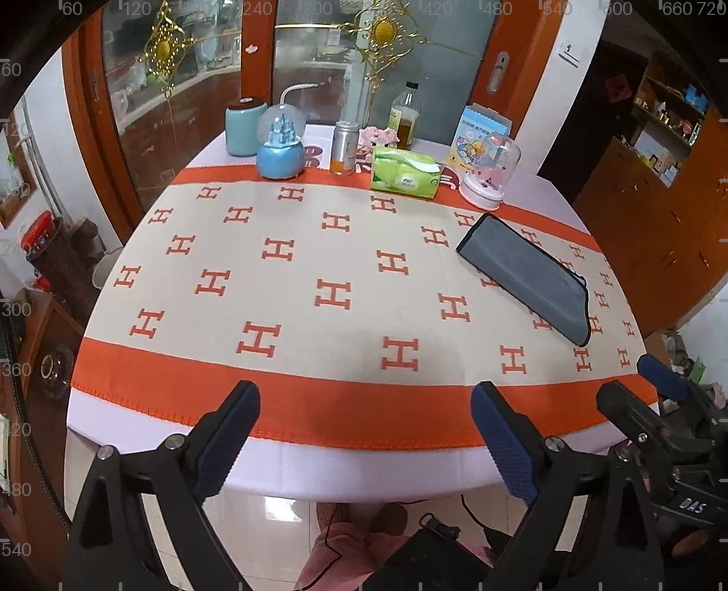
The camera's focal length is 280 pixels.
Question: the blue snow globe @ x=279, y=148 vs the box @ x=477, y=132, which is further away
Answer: the box

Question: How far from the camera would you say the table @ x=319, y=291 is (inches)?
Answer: 14.9 inches

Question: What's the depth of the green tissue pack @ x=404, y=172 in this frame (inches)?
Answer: 19.4 inches

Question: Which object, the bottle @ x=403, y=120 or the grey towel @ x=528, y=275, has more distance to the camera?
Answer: the bottle

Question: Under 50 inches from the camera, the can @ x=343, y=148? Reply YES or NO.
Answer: YES

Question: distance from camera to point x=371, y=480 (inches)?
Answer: 10.2 inches

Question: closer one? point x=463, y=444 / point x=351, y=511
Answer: point x=463, y=444

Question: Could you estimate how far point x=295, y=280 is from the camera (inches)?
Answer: 15.0 inches

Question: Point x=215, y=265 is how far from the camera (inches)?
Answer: 14.8 inches

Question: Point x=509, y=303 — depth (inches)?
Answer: 16.6 inches

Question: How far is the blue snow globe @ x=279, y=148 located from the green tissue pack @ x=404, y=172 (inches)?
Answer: 9.7 inches

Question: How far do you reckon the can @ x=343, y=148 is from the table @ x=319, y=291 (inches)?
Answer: 12.7 inches

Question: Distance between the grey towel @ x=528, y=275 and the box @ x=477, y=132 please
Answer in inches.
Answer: 15.9 inches

